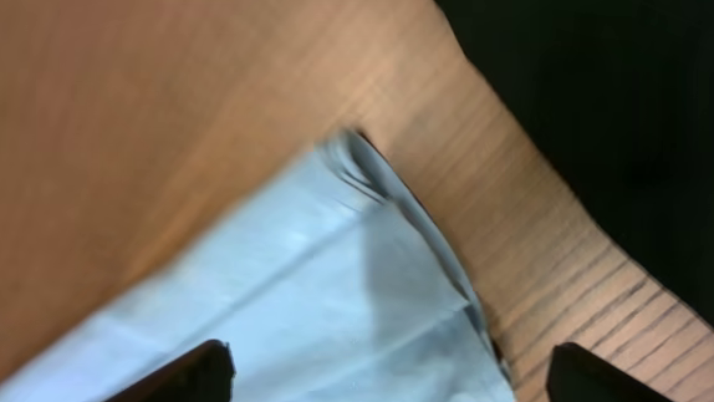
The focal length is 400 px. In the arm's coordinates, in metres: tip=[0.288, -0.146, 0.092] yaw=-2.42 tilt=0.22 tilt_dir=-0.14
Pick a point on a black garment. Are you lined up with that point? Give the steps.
Black garment: at (639, 77)
Spot straight below the gripper: (420, 235)
Offset right in the image ≈ 0.082 m
Offset up in the image ≈ 0.069 m
Image right, in the arm's axes = (cos(yaw), sin(yaw)) = (cos(-2.42), sin(-2.42)) = (-0.751, -0.661)
Image up, in the arm's axes = (-sin(yaw), cos(yaw)) = (0.661, -0.751)
Move = offset right × image right + offset up × image up = 0.082 × (-0.751, -0.661) + 0.069 × (0.661, -0.751) = (-0.016, -0.106) m
Goal = tip + move = (0.288, -0.146) + (-0.016, -0.106) = (0.272, -0.252) m
Length of the move = √((-0.016)² + (-0.106)²) = 0.107 m
Lined up (within 0.02 m)? 0.107 ≥ 0.02, so no
